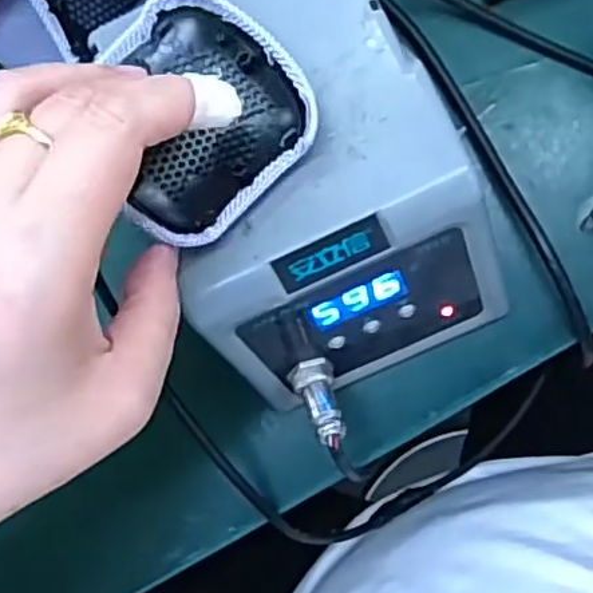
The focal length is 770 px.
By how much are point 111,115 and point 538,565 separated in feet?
0.974

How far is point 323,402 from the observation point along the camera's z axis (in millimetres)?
316

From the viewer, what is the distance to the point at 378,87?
27.0cm

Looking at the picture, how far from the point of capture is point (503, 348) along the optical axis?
0.351 metres

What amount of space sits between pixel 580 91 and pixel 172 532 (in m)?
0.279

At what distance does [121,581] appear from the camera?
0.377 m

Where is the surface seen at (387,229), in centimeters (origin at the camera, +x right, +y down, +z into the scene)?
(3.1, -2.3, 26.6)

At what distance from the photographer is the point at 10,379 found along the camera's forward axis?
197mm

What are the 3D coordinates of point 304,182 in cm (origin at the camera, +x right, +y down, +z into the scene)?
(0.3, -4.0, 26.9)

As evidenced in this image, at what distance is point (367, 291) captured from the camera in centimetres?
29.6

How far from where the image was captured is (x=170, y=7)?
0.275 m

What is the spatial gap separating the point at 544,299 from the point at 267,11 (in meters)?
0.171

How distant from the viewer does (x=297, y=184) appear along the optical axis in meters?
0.269

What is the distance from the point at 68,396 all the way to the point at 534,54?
0.845ft

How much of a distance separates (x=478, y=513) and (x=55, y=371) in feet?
0.931

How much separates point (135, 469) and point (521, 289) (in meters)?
0.202

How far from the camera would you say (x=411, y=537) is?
0.421 m

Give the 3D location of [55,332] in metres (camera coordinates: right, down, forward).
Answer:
(-0.062, 0.009, 0.200)
